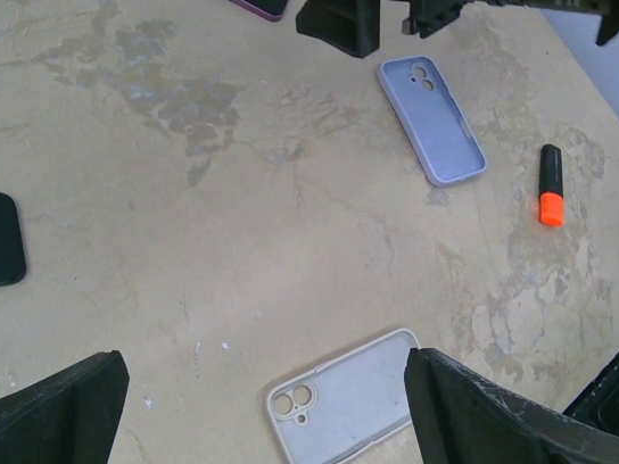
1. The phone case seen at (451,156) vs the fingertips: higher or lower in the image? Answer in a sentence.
In the image, the phone case seen at (451,156) appears higher than the fingertips.
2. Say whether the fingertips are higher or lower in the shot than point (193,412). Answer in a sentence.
In the shot, the fingertips appear higher than point (193,412).
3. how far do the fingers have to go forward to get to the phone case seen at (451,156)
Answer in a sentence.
It's 36.8 centimeters.
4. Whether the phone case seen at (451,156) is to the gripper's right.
Yes.
